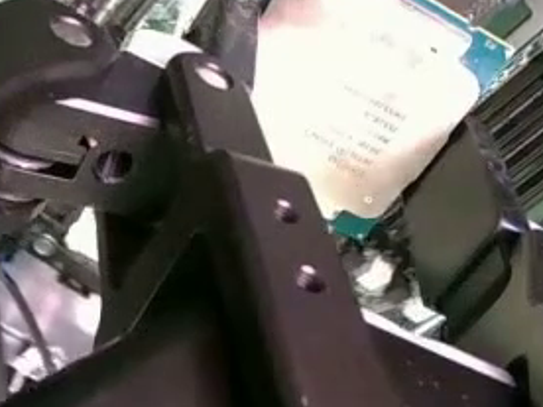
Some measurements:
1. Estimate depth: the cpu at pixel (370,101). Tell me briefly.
Roughly 149 millimetres from the viewpoint.
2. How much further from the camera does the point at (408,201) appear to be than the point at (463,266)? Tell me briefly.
28 millimetres behind.
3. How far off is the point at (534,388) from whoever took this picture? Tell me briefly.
The point at (534,388) sits about 93 millimetres away.
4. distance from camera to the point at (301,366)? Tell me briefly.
I'd estimate 71 millimetres.
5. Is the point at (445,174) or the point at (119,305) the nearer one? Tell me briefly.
the point at (119,305)
